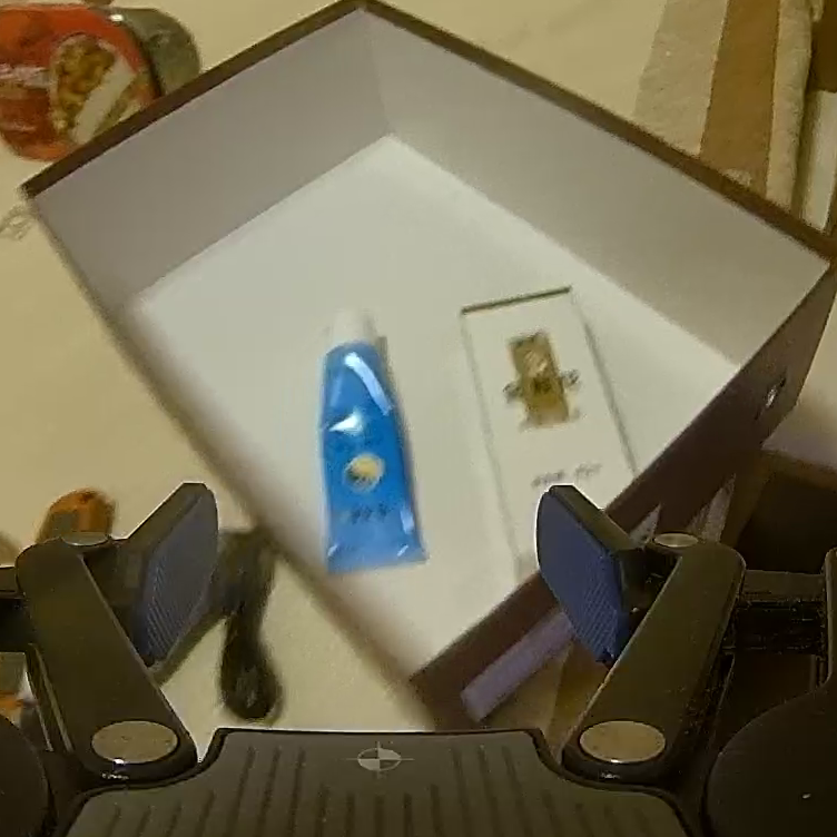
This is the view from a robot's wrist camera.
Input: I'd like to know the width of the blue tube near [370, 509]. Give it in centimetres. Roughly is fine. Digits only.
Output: 4
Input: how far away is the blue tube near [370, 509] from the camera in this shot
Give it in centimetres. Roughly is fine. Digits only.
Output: 40
